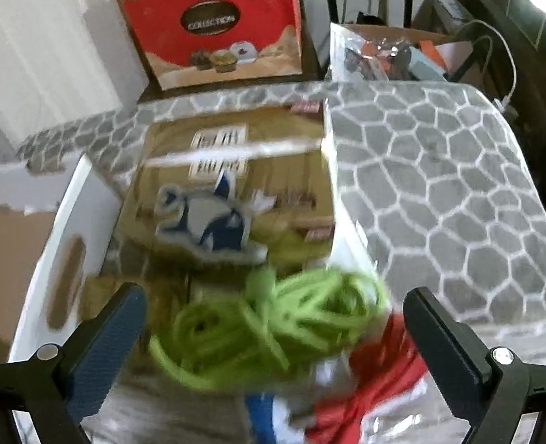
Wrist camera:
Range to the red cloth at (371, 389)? Approximately 0.132 m
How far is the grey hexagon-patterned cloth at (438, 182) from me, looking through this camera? Approximately 0.217 m
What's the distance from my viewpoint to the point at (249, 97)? Approximately 0.296 m
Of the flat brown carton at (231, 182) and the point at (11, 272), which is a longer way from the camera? The point at (11, 272)
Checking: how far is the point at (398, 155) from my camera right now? Approximately 0.235 m
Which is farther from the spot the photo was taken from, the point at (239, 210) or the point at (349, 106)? The point at (349, 106)
